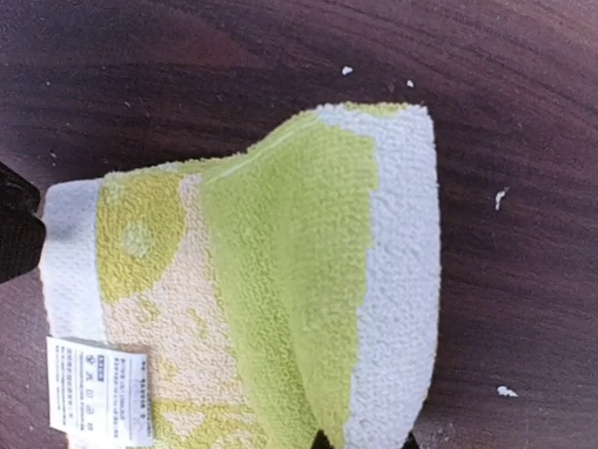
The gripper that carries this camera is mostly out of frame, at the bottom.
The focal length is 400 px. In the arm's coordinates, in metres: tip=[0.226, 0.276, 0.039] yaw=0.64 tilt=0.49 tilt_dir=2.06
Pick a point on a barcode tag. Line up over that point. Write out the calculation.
Barcode tag: at (99, 399)
Where the gripper would land: (365, 433)
Offset right in the image ≈ -0.077 m
Offset up in the image ≈ 0.004 m
Image right, in the arm's axes = (cos(yaw), sin(yaw)) = (cos(0.64), sin(0.64)) = (0.802, 0.597)
Image up, in the arm's axes = (-sin(yaw), cos(yaw)) = (-0.597, 0.802)
Move = offset right × image right + offset up × image up = -0.077 × (0.802, 0.597) + 0.004 × (-0.597, 0.802) = (-0.064, -0.043) m
Target = tip + move = (0.226, 0.276) + (-0.064, -0.043) = (0.162, 0.233) m
Length of the move = √((-0.064)² + (-0.043)²) = 0.077 m
Lined up before the move (within 0.02 m)? 0.077 ≥ 0.02, so no
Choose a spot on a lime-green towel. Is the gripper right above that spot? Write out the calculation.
Lime-green towel: at (271, 272)
Where the gripper would land: (365, 433)
Offset right in the image ≈ -0.022 m
Offset up in the image ≈ 0.043 m
Image right, in the arm's axes = (cos(yaw), sin(yaw)) = (cos(0.64), sin(0.64)) = (0.802, 0.597)
Image up, in the arm's axes = (-sin(yaw), cos(yaw)) = (-0.597, 0.802)
Move = offset right × image right + offset up × image up = -0.022 × (0.802, 0.597) + 0.043 × (-0.597, 0.802) = (-0.043, 0.021) m
Target = tip + move = (0.226, 0.276) + (-0.043, 0.021) = (0.183, 0.297) m
Length of the move = √((-0.043)² + 0.021²) = 0.048 m
Lined up (within 0.02 m)? 0.048 ≥ 0.02, so no
